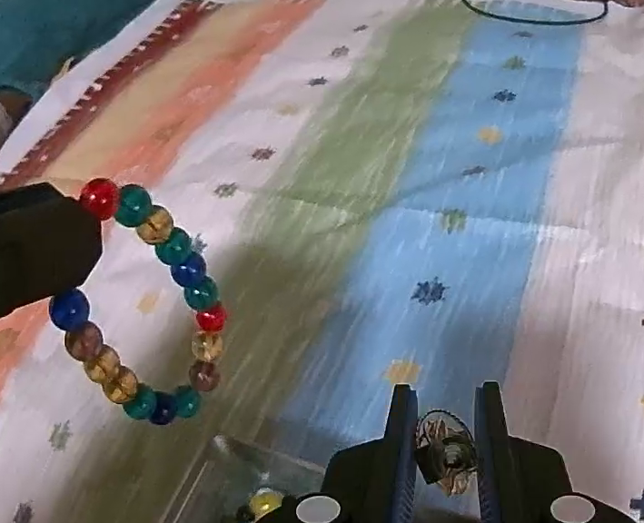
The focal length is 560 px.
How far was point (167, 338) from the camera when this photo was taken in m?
0.361

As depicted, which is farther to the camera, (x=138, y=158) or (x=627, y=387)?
(x=138, y=158)

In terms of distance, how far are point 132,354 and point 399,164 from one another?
0.244m

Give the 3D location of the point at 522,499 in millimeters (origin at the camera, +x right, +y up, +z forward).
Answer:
(30, -38, 77)

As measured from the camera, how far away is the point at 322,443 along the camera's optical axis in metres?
0.289

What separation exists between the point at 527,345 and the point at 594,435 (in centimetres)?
6.7

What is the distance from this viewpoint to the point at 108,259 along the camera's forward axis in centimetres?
43.0

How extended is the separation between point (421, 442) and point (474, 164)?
0.335 m

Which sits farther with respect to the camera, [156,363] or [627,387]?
[156,363]

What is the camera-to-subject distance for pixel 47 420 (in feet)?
1.088

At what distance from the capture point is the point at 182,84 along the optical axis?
61.7 cm

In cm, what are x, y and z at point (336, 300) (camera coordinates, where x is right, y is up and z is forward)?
(0.9, -2.5, 35.5)

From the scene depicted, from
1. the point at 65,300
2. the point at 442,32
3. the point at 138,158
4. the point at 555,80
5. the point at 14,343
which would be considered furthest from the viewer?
the point at 442,32

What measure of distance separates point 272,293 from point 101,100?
17.16 inches

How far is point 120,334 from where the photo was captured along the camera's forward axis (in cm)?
37.2

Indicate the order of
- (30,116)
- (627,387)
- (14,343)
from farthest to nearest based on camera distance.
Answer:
(30,116) → (14,343) → (627,387)

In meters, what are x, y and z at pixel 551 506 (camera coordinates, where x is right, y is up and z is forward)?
(0.032, -0.037, 0.072)

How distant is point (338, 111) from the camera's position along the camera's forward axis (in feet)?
1.648

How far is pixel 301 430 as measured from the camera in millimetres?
297

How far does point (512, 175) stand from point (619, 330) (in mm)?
151

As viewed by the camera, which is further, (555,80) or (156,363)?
(555,80)

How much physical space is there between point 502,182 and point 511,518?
0.343 m

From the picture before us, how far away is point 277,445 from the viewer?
0.962 ft
